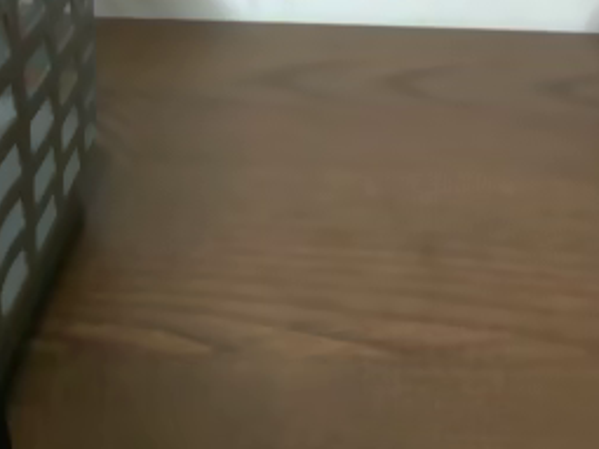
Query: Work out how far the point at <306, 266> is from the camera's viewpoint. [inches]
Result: ~14.3 inches
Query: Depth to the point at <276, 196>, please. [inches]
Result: ~16.1 inches
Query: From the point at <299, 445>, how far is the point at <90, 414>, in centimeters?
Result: ~8.0 centimeters
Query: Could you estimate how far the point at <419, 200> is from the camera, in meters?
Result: ~0.404 meters
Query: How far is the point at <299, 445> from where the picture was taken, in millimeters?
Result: ~289 millimeters
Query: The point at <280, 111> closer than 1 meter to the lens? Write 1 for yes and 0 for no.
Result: 1
